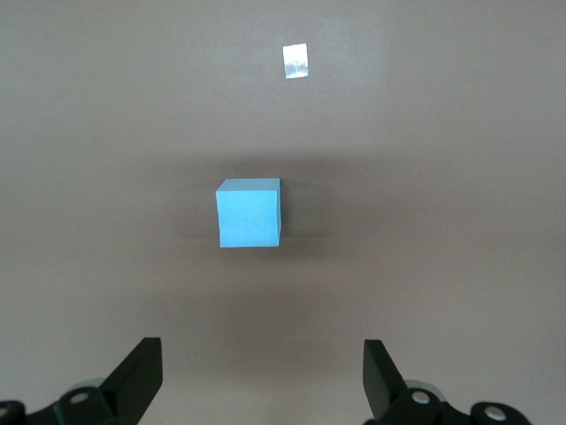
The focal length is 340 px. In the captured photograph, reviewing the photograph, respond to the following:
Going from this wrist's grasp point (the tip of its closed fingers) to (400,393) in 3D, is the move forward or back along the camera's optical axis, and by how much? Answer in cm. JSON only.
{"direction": "back", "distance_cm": 5.4}

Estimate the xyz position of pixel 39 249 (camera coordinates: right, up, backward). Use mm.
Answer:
(-303, -40, -418)

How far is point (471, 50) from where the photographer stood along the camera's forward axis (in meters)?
0.35

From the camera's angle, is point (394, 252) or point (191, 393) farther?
point (191, 393)

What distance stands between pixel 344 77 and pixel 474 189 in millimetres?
195

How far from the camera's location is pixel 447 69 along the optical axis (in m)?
0.35

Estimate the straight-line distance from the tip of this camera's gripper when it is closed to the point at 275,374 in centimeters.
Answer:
34.5

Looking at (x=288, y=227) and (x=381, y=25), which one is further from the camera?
(x=288, y=227)

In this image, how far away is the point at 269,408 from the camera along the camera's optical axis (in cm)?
49.1

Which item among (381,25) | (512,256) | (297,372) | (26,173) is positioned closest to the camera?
(381,25)

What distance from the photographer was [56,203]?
40.0 cm

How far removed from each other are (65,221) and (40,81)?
0.16m

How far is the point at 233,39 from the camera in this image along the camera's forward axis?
0.34 m

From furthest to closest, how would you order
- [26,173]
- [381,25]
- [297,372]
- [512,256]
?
[297,372]
[512,256]
[26,173]
[381,25]

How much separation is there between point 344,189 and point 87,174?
29.4 centimetres

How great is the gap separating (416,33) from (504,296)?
13.13 inches

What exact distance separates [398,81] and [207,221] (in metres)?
0.26

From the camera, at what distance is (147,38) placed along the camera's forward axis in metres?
0.35

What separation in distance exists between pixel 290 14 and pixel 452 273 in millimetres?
348

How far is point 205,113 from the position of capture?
368 mm

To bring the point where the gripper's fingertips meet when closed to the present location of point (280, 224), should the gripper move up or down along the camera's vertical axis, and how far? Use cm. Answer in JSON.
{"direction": "up", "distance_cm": 5.3}

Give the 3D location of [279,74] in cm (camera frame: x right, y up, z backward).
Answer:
(-0.6, 14.7, -35.6)

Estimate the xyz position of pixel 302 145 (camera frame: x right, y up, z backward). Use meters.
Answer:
(0.018, 0.078, -0.378)

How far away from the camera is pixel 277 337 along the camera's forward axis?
1.488 ft

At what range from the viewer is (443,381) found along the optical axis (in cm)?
47.3

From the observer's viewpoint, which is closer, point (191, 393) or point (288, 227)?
point (288, 227)

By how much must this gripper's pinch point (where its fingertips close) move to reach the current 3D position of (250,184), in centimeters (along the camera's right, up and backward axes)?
(-2.6, 9.5, -19.6)
